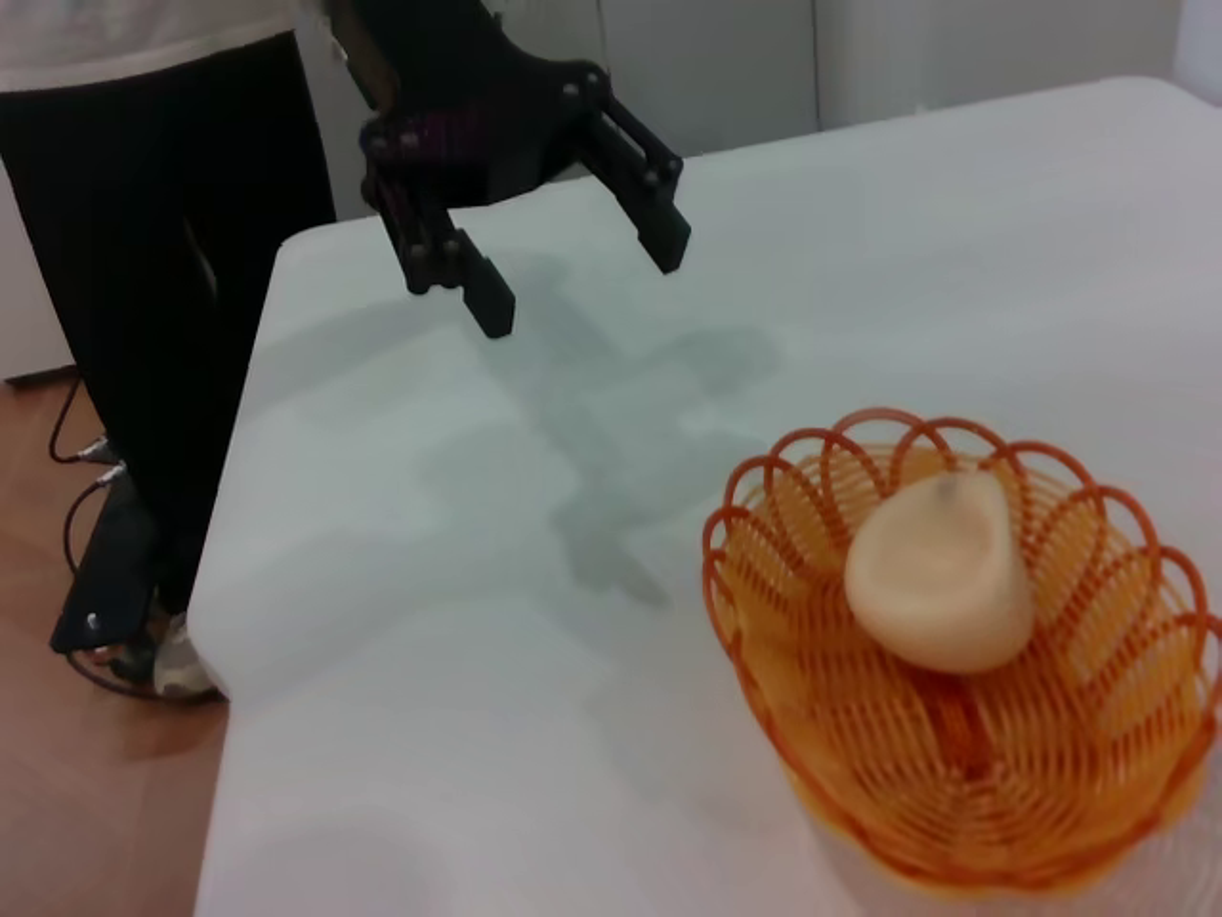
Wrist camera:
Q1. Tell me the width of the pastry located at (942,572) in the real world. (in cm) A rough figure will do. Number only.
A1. 5

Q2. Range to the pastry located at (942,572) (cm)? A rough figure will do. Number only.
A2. 35

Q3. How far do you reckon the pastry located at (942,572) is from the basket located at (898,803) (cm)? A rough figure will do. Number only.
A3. 7

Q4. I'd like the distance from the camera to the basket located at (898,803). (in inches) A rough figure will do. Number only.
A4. 13

